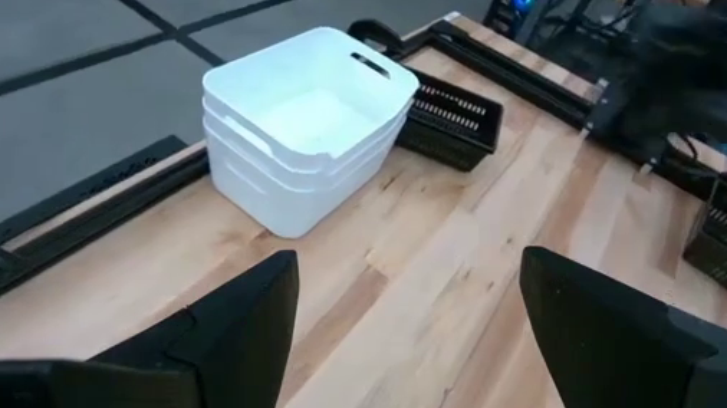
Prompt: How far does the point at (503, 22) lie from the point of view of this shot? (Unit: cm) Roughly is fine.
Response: The depth is 273 centimeters.

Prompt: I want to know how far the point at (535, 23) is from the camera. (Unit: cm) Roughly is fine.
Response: The depth is 214 centimeters.

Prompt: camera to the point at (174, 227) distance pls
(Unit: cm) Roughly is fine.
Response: Close to 45 centimeters.

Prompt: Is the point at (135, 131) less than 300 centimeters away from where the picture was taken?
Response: yes

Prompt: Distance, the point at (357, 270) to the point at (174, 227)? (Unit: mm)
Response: Just about 180 millimeters.

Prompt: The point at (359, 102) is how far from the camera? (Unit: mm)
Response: 548 millimeters, roughly.

